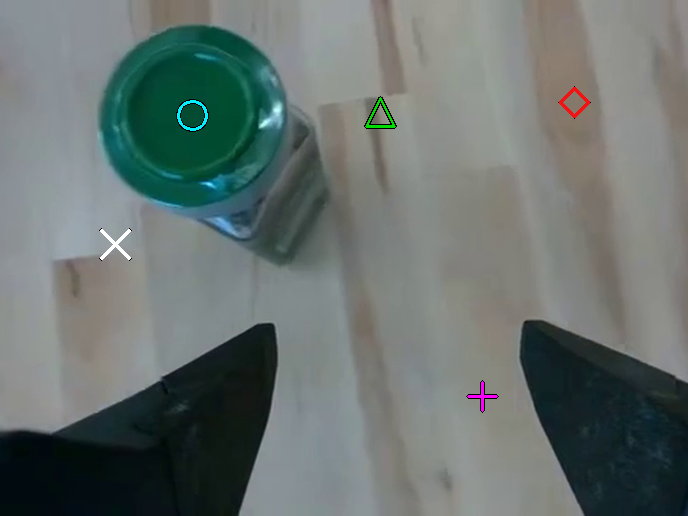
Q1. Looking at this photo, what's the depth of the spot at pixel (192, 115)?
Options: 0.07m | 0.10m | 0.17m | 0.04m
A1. 0.10m

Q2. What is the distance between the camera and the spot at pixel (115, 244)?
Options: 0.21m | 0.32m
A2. 0.21m

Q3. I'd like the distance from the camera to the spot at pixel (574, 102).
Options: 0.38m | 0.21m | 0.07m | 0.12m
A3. 0.21m

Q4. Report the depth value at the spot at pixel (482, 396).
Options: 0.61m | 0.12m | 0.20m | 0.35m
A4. 0.20m

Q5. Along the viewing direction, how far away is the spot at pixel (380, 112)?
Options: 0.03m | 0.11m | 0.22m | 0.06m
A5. 0.22m

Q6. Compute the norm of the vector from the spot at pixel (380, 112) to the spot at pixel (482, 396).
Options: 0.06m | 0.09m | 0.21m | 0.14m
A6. 0.14m

